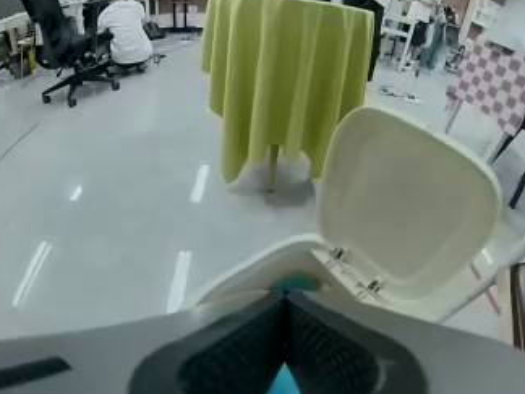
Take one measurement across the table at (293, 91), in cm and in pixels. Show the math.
True size ≈ 55.9 cm
Opposite edges: (210, 85), (363, 96)
Size in pixels = √((363 - 210)² + (96 - 85)²) = 153 px
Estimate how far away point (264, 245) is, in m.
0.854
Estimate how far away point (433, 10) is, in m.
2.994
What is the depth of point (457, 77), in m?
1.536
